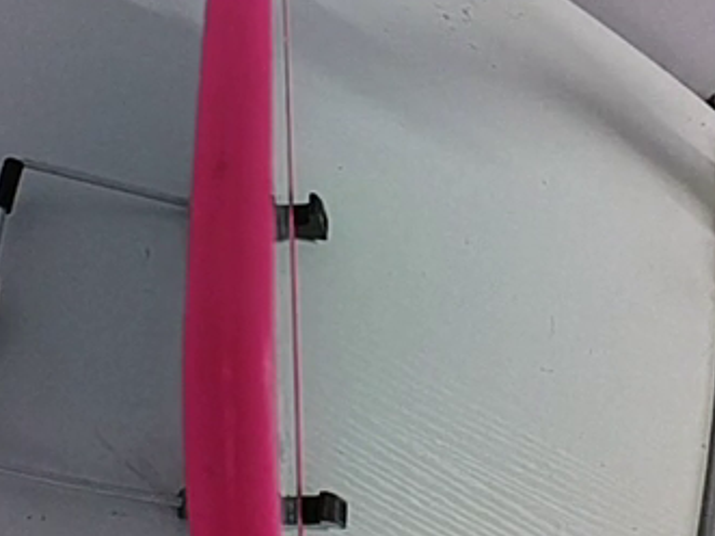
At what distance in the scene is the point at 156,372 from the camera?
33.0cm

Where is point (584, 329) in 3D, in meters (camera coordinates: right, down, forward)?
(0.146, 0.040, 0.459)

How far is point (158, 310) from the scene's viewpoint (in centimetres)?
34.6

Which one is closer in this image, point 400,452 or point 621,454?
point 400,452

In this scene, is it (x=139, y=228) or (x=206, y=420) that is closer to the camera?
(x=206, y=420)

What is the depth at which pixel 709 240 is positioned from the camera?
57.4cm

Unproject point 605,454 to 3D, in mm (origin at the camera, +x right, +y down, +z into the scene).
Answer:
(150, 112, 417)

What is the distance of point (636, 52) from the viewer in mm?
678

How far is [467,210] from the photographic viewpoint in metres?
0.47

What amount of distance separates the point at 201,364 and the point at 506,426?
1.208 feet

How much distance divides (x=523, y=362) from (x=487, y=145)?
161mm

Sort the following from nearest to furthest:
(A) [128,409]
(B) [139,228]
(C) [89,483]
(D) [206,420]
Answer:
(D) [206,420] → (C) [89,483] → (A) [128,409] → (B) [139,228]

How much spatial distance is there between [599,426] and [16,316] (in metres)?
0.33

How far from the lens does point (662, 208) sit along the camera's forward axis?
1.846ft

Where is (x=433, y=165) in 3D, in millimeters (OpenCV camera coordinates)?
(49, -66, 473)

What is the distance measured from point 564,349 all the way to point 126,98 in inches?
11.91

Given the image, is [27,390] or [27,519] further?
[27,390]

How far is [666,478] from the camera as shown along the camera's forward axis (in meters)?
0.43

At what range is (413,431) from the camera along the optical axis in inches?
14.65

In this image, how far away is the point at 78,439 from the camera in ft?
0.98

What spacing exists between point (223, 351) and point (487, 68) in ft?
1.77

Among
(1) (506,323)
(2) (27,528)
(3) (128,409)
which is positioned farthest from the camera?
(1) (506,323)

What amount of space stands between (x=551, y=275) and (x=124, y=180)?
273 millimetres
